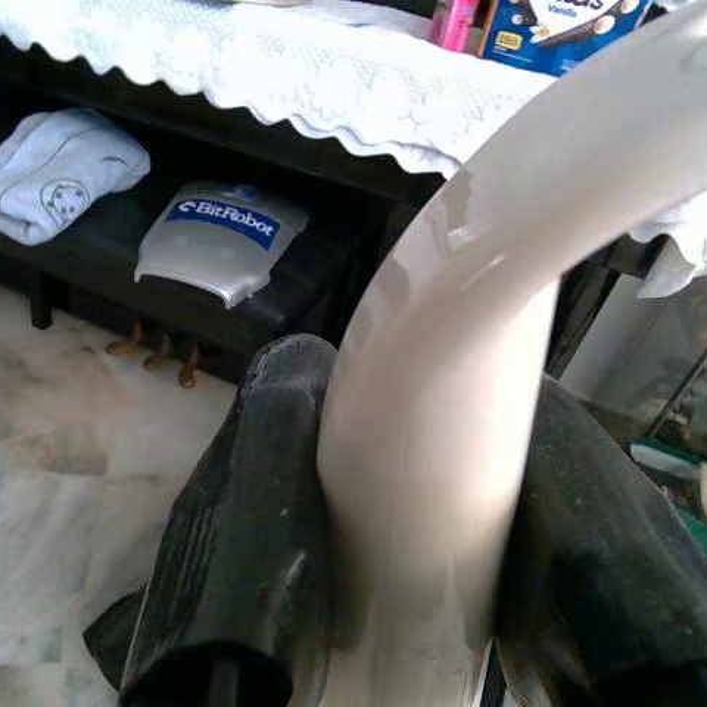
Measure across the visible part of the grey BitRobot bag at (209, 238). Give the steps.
Actual size: about 16.9 cm
Opposite edges: (154, 222), (278, 260)
Size in the image = sqrt((278 - 154)^2 + (260 - 222)^2) = 130 px
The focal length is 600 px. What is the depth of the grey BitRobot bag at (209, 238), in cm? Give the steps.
Distance = focal length * actual size / size in the image = 600 * 16.9 / 130 = 78.0 cm
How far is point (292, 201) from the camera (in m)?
0.83
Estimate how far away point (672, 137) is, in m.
0.07
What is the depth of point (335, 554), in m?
0.07
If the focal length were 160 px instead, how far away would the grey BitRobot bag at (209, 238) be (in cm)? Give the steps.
Distance = focal length * actual size / size in the image = 160 * 16.9 / 130 = 20.8 cm
